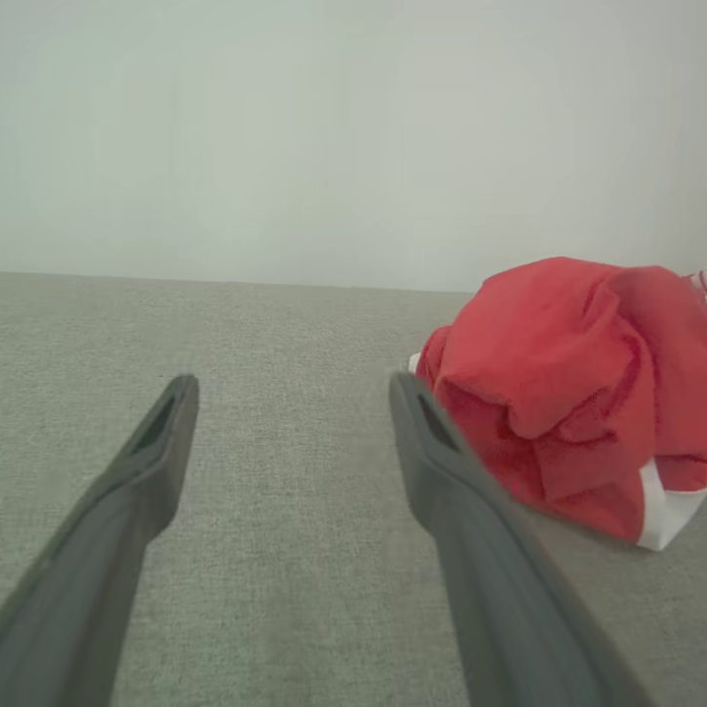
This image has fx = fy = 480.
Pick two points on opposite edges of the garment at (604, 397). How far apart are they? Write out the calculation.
True size ~ 14.0 cm
Opposite edges: (509, 270), (692, 514)
Size in pixels = sqrt((692 - 509)**2 + (514 - 270)**2) = 305 px
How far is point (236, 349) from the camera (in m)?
0.30
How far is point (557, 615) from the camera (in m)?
0.06
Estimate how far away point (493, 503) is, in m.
0.08
